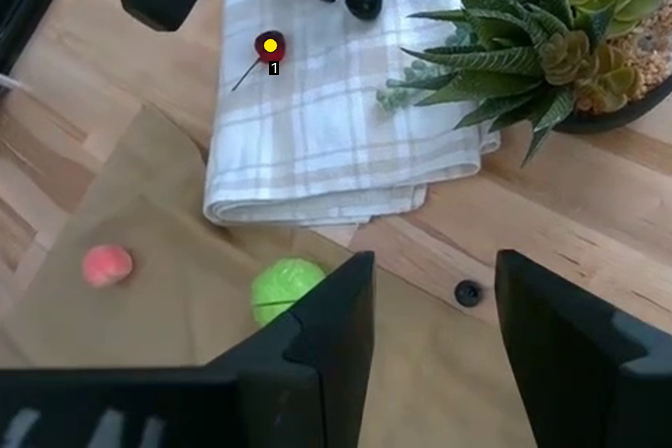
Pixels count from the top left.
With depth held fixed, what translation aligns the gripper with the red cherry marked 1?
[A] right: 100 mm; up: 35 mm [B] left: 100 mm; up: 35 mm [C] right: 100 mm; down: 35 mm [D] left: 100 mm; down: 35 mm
[B]
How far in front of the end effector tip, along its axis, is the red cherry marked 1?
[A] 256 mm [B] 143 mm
[A]
